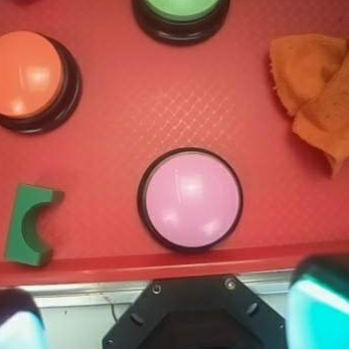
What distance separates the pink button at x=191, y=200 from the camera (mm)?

254 millimetres.

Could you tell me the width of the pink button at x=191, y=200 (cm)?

8.2 centimetres.

